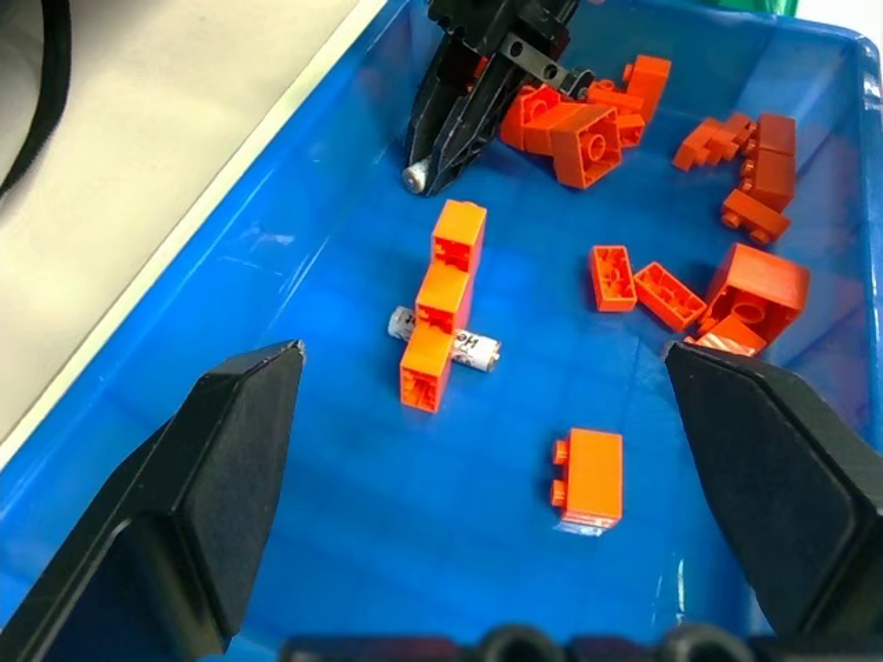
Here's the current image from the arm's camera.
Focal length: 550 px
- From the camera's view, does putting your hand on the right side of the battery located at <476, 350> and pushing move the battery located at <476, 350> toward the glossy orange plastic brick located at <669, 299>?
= no
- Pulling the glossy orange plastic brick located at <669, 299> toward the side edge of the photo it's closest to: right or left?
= right
